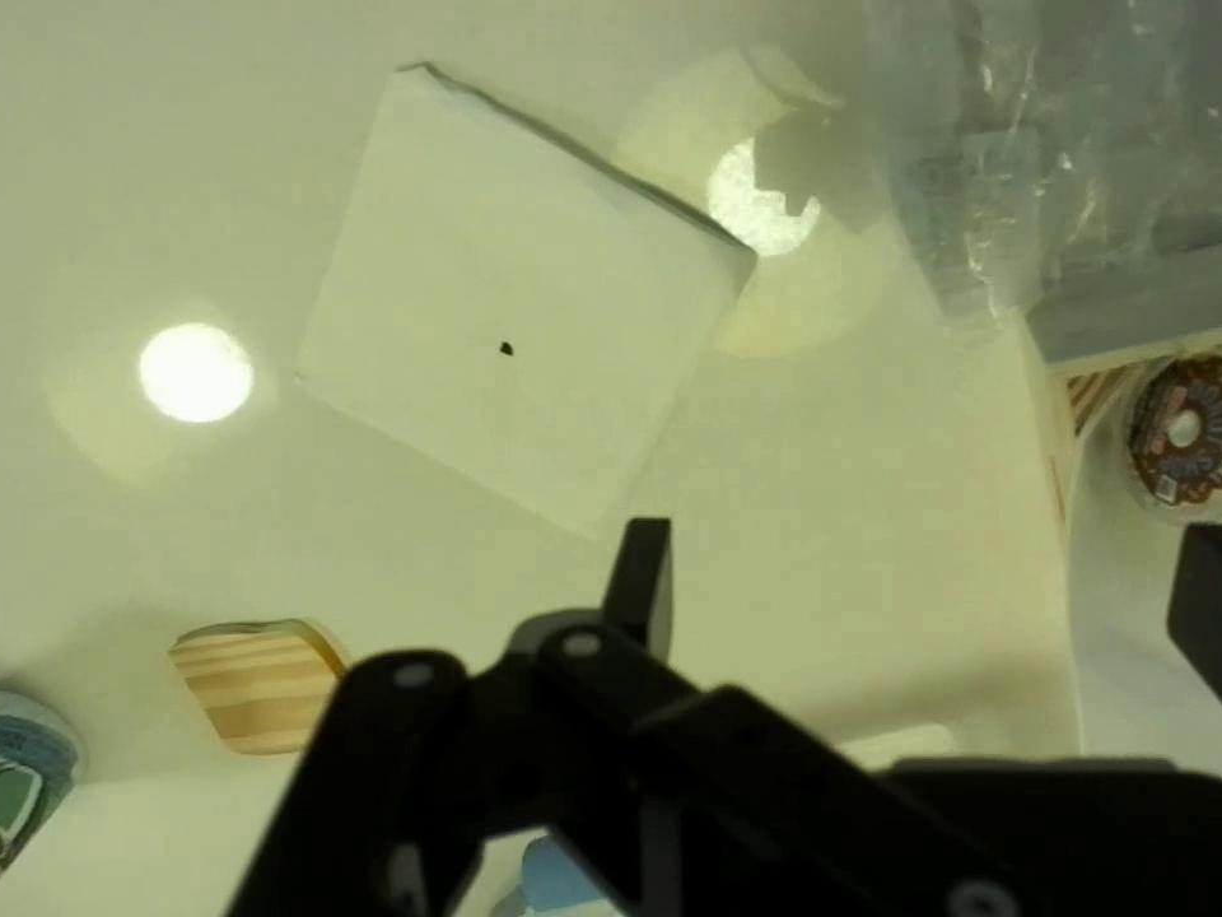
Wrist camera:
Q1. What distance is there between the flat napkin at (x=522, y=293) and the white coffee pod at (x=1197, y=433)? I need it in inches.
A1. Best guess: 8.0 inches.

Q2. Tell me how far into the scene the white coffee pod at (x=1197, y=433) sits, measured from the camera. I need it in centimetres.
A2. 23.2 centimetres or so.

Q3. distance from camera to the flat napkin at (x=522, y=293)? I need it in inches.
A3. It's 12.0 inches away.

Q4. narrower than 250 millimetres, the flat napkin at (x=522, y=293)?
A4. yes

